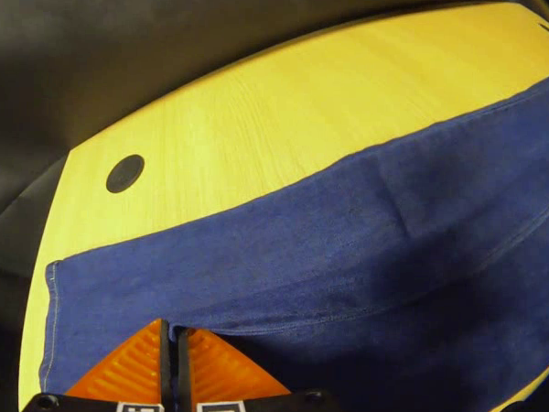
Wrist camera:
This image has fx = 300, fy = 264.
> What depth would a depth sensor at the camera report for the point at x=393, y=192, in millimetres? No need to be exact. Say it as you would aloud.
One hundred sixty-nine millimetres
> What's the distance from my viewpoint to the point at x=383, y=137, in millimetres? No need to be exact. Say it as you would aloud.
Two hundred ten millimetres
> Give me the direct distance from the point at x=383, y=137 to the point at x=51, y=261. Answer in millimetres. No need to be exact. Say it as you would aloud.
Three hundred fifty-three millimetres
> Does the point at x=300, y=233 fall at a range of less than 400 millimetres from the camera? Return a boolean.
True
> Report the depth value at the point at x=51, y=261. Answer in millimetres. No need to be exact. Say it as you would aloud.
Two hundred forty-eight millimetres
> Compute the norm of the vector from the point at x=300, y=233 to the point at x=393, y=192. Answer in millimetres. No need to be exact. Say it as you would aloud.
Sixty-four millimetres
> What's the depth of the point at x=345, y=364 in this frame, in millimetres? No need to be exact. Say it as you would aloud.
One hundred twenty-one millimetres
